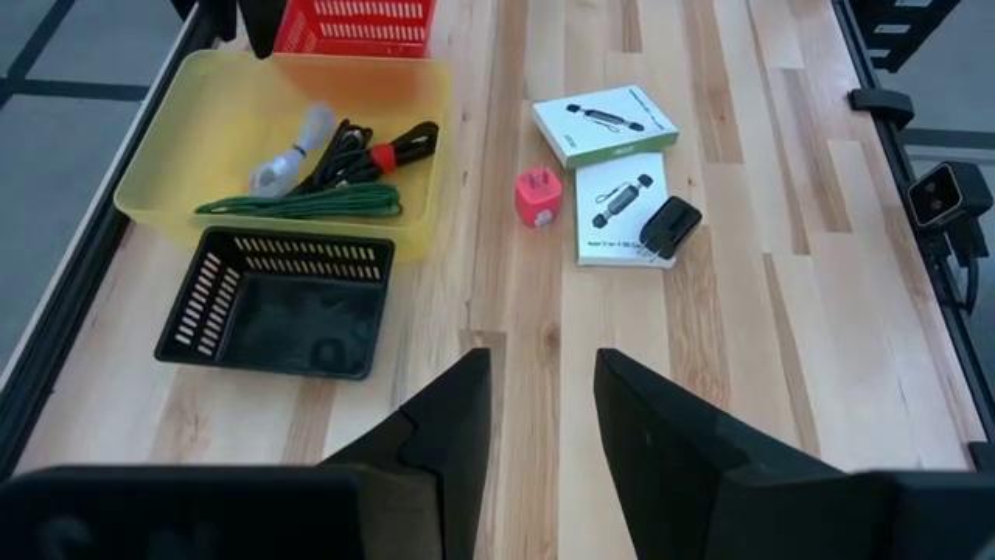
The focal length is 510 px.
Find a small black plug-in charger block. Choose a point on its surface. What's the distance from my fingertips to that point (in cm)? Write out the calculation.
Where the fingertips would meet: pixel (547, 372), depth ~ 11.0 cm
Small black plug-in charger block: pixel (675, 220), depth ~ 40.8 cm
Forward = object depth - fingertip depth = 40.8 - 11.0 = 29.8 cm
Right of the fingertips ~ 13.2 cm
Down from the fingertips ~ -7.1 cm
Distance = sqrt(forward**2 + right**2 + down**2) = sqrt(29.8**2 + 13.2**2 + (-7.1)**2) = 33.4 cm
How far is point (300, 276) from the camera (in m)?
0.430
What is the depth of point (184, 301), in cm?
37.1
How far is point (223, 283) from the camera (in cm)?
41.0
